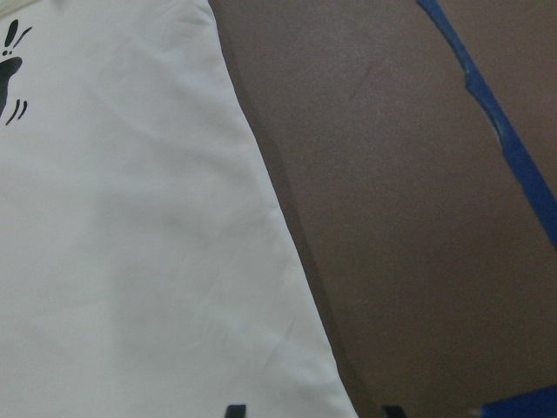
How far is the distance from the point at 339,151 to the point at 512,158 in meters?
0.080

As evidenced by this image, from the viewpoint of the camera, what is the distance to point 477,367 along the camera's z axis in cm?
16.1

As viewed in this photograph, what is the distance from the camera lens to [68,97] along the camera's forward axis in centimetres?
27.5

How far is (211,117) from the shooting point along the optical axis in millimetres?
236

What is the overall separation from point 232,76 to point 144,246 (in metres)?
0.114

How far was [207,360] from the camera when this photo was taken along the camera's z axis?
189mm

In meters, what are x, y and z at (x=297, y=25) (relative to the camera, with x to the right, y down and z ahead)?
(0.011, -0.111, 0.246)

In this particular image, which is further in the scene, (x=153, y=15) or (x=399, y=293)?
(x=153, y=15)

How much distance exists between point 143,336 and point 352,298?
0.106m

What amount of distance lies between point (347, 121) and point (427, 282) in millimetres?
92

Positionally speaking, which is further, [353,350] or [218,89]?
[218,89]

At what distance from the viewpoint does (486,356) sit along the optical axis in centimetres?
16.2

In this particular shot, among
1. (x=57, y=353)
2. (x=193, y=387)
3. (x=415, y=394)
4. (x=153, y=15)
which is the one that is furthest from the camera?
(x=153, y=15)

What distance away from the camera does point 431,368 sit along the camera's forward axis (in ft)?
0.542

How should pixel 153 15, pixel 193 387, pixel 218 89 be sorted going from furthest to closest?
1. pixel 153 15
2. pixel 218 89
3. pixel 193 387

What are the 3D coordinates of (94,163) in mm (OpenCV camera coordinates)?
(-114, -27, 249)

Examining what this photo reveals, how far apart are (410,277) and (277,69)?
0.462 ft

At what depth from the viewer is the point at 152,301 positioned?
206mm

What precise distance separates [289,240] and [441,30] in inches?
5.57

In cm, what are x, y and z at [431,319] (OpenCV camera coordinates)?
(6.5, 4.8, 17.2)

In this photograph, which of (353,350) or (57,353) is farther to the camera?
(57,353)

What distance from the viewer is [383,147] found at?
204 mm

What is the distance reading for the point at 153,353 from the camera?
19.7cm
